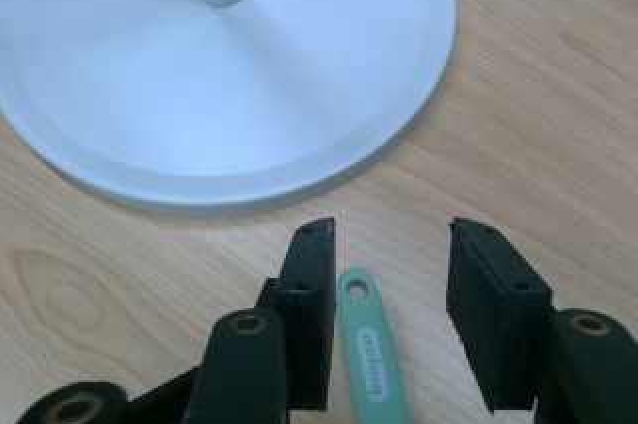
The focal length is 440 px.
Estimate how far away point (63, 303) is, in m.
0.158
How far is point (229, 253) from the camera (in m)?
0.167
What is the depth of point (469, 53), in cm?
20.3
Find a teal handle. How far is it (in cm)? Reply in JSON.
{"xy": [377, 389], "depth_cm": 14.4}
